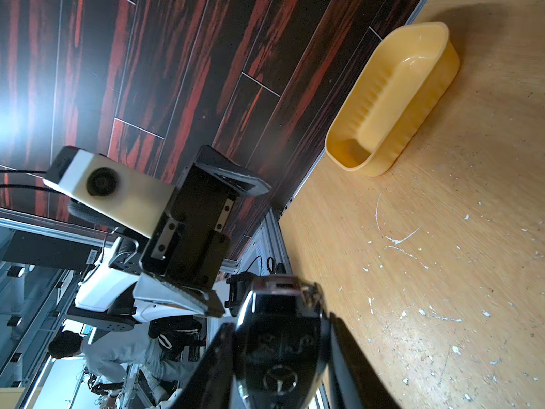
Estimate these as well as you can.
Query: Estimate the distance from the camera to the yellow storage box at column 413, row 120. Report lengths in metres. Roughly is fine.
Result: 0.37
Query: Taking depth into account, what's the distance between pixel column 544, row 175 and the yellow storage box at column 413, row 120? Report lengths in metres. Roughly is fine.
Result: 0.17
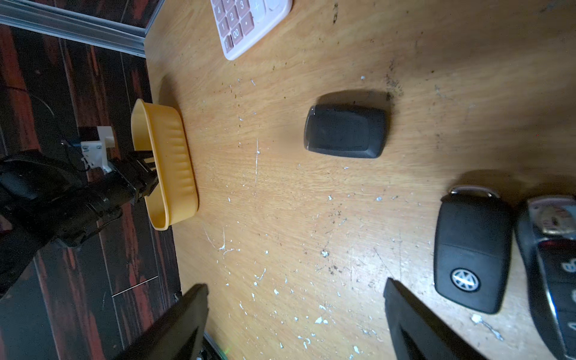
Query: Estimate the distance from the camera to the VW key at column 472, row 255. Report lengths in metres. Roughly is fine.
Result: 0.11
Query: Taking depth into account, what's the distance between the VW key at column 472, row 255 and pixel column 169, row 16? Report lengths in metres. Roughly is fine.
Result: 0.55
